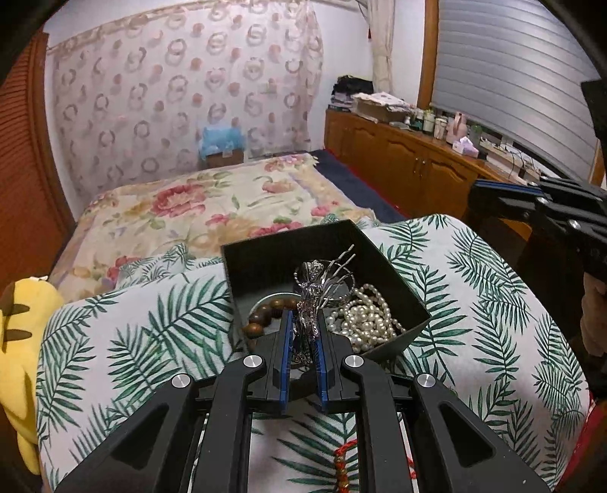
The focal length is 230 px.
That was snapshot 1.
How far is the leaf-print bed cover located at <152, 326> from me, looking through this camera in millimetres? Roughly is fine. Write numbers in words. One hundred eighty-four millimetres.
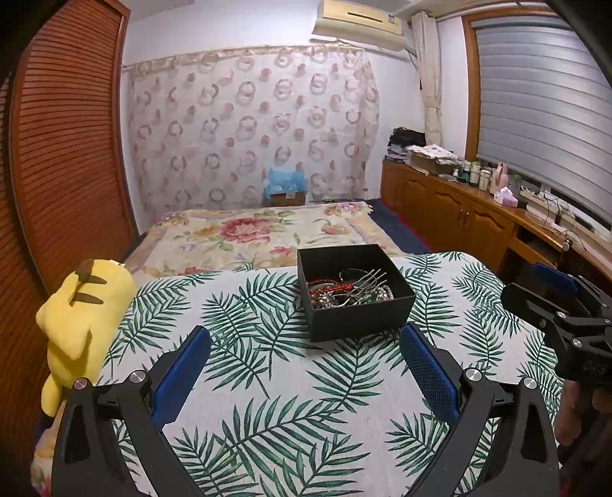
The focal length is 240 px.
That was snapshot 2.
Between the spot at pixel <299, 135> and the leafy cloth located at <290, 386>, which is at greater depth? The spot at pixel <299, 135>.
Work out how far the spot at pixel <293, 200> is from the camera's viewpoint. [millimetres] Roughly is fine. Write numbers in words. One thousand nine hundred fifteen millimetres.
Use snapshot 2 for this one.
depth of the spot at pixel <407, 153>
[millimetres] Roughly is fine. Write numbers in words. One thousand eight hundred two millimetres.
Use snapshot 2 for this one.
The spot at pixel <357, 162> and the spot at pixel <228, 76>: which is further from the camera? The spot at pixel <357, 162>.
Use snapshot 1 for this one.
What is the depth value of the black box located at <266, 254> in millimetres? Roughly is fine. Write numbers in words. Two hundred seven millimetres.
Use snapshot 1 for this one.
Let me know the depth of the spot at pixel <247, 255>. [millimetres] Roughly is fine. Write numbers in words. One hundred ninety-nine millimetres.
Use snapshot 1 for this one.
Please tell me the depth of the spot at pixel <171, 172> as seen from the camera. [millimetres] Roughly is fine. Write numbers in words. One thousand six hundred thirty-five millimetres.
